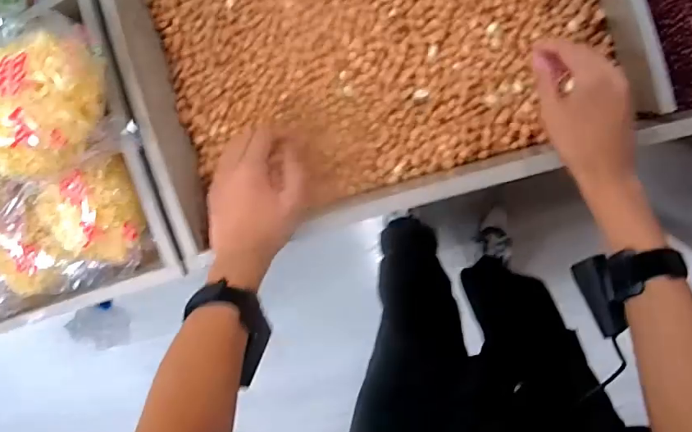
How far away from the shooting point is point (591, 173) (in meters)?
0.364

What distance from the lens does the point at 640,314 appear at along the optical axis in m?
0.318

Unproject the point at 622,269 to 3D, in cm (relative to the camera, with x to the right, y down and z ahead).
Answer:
(20.7, 3.5, 33.7)

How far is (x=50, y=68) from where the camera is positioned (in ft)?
1.273

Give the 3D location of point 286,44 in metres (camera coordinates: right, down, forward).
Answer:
(-0.063, -0.185, 0.519)

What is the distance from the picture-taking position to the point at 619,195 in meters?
0.353

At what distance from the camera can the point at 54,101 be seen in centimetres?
39.4

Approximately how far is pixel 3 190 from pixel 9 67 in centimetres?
15.5

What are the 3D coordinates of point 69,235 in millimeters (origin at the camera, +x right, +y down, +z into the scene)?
(-309, 15, 507)

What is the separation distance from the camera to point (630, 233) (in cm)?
34.2

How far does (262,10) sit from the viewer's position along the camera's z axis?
1.704 ft

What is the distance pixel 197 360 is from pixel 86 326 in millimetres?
743

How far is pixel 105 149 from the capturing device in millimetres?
483

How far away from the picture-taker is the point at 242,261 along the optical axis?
1.406 feet
